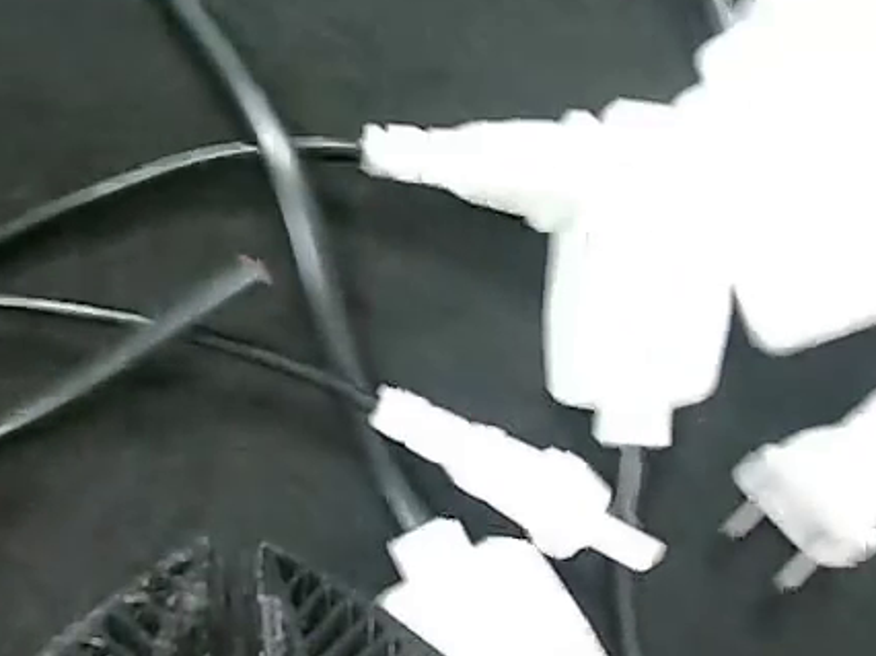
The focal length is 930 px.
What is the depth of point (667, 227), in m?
0.157
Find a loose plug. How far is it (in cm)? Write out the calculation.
Pixel: (827, 476)
Endpoints: (807, 430), (869, 556)
Apparent size = sqrt((869 - 807)^2 + (556 - 430)^2) = 140 px
True size: about 2.5 cm
Depth = focal length * true size / apparent size = 930 * 2.5 / 140 = 16.6 cm
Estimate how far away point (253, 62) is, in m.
0.178
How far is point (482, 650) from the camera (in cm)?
15.3
